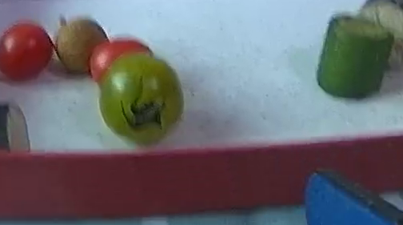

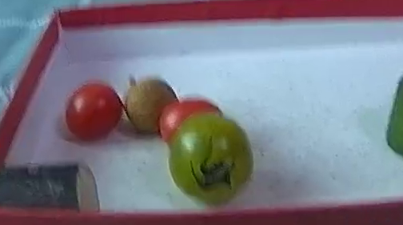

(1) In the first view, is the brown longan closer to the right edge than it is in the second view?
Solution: no
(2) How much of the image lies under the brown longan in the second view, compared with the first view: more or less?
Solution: less
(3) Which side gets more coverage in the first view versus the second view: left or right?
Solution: right
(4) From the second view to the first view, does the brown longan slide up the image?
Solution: yes
